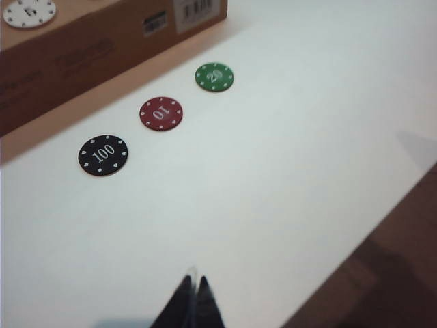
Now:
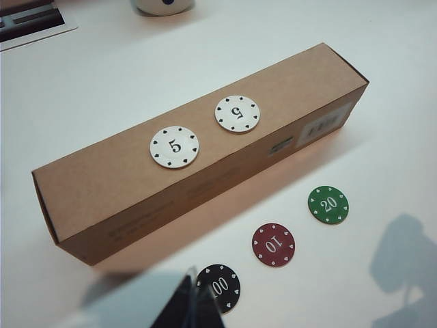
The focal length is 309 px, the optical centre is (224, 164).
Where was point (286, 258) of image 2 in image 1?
[174, 121]
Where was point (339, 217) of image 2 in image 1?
[225, 84]
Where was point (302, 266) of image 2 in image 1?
[191, 125]
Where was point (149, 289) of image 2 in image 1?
[30, 166]
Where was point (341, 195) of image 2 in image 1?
[225, 68]
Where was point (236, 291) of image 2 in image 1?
[123, 153]
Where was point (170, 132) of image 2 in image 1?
[26, 3]
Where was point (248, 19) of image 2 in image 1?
out of view
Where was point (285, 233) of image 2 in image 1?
[172, 102]
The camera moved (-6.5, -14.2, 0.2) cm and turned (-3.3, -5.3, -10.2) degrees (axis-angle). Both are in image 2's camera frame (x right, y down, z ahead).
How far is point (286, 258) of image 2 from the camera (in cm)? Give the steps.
Match in image 1: (174, 121)
Lens distortion: small
Corrected for the turn = (174, 121) rotated by (3.3, 5.3, 10.2) degrees = (212, 98)
Shift in y = 98 - 258 = -160 px
Pixels from centre = 98 - 164 = -66 px
Depth = (focal length × move down - pixels from centre × move ahead) / shift = (309 × (-14.2) - (-66) × 0.2) / (-160) = (-4387.8 - (-13.2)) / (-160) = -4374.6 / (-160) = 27.3 cm
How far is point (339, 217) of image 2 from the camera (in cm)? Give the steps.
Match in image 1: (225, 84)
Lens distortion: small
Corrected for the turn = (225, 84) rotated by (3.3, 5.3, 10.2) degrees = (270, 68)
Shift in y = 68 - 217 = -149 px
Pixels from centre = 68 - 164 = -96 px
Depth = (focal length × move down - pixels from centre × move ahead) / shift = (309 × (-14.2) - (-96) × 0.2) / (-149) = (-4387.8 - (-19.2)) / (-149) = -4368.6 / (-149) = 29.3 cm
